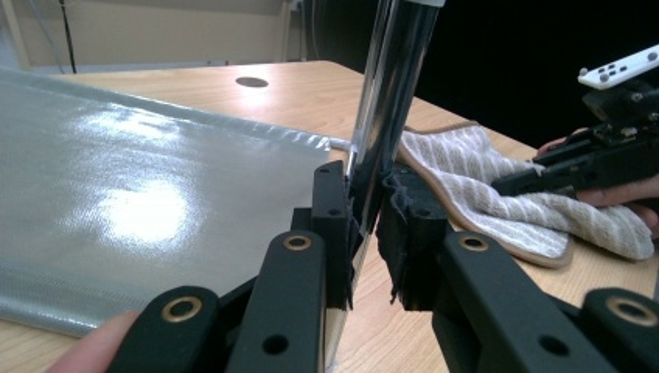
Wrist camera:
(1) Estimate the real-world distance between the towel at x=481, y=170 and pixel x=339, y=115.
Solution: 19.8 cm
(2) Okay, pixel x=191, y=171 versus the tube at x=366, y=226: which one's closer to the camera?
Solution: The tube at x=366, y=226
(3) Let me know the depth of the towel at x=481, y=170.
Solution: 34.7 cm
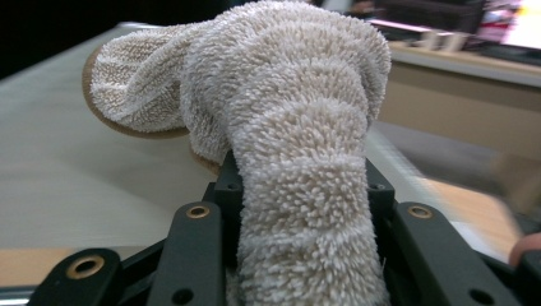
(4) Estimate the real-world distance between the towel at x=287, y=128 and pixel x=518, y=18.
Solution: 208.5 cm
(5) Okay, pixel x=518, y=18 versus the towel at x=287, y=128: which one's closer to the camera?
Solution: The towel at x=287, y=128
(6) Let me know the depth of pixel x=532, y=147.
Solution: 137.5 cm
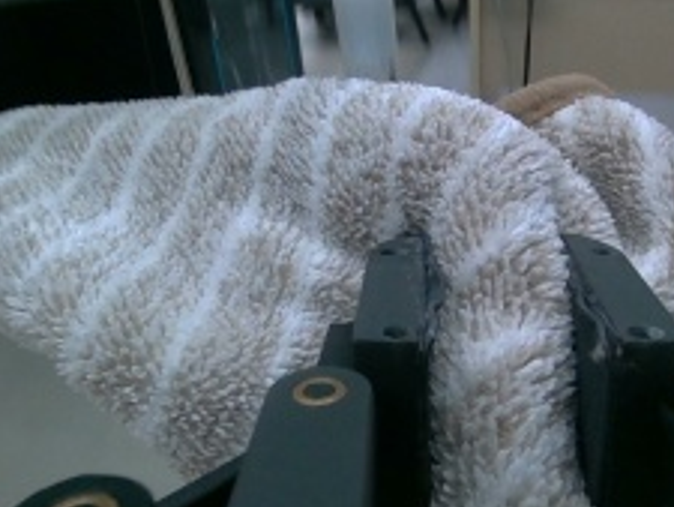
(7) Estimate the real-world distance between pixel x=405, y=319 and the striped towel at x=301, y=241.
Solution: 4.7 cm
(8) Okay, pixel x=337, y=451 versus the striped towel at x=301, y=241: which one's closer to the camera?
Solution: Pixel x=337, y=451
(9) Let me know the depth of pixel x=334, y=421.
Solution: 6.7 cm
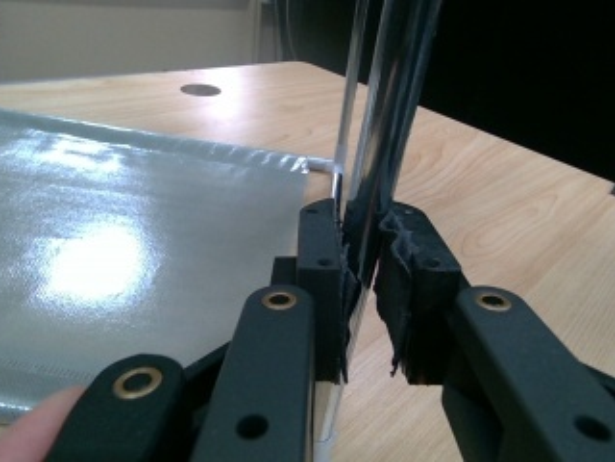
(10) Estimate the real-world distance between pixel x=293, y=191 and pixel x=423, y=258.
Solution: 26.4 cm
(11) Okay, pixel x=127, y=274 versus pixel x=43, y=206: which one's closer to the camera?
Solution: Pixel x=127, y=274
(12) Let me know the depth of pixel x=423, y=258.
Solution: 8.0 cm
